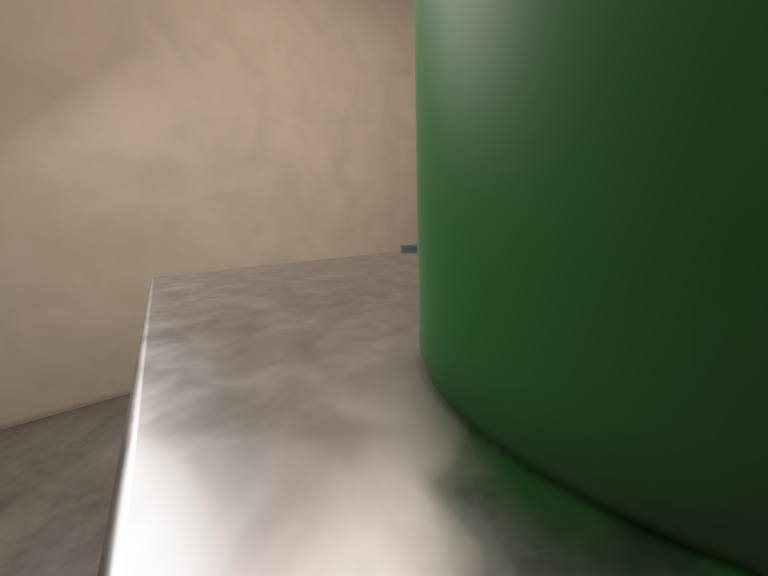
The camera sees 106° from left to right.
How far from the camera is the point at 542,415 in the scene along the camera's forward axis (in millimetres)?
128

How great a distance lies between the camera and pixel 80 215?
1564 millimetres

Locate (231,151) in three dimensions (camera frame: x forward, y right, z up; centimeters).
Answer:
(194.4, -102.6, 91.8)

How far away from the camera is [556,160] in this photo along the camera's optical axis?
107 mm

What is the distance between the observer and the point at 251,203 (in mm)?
2065

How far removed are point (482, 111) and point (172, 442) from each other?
0.237 meters

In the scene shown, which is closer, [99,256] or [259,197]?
[99,256]

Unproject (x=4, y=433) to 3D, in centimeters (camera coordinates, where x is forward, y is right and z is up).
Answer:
(147.3, -193.4, -74.2)

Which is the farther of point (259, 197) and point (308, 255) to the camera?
point (308, 255)

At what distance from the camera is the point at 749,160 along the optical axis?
0.077m

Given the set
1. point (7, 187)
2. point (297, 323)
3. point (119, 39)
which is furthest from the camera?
point (119, 39)

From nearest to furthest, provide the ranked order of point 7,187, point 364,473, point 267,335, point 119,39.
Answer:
point 364,473
point 267,335
point 7,187
point 119,39

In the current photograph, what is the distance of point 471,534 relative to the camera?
11.0cm

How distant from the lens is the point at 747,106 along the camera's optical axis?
0.076m

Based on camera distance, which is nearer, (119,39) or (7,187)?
(7,187)

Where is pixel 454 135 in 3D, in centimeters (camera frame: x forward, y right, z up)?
(14.9, 3.6, 7.8)

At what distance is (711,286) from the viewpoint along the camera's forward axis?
0.086 meters

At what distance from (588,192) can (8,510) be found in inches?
75.71

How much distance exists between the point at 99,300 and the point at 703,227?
2.337 meters

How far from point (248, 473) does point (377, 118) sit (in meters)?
2.924

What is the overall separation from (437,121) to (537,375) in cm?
14.2

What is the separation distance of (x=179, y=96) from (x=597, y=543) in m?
2.437

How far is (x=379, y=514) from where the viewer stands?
119mm
